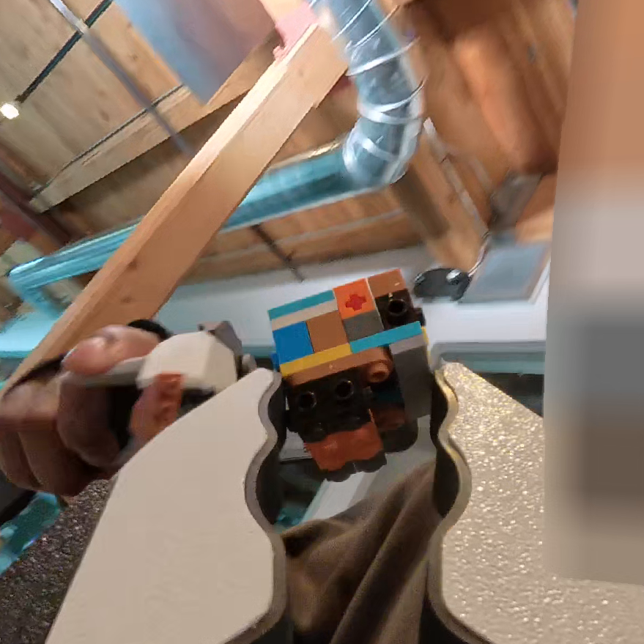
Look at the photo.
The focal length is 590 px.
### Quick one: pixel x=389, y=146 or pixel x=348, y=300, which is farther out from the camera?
pixel x=389, y=146

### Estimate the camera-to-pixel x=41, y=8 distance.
4.28 m

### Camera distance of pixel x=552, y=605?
0.07 m

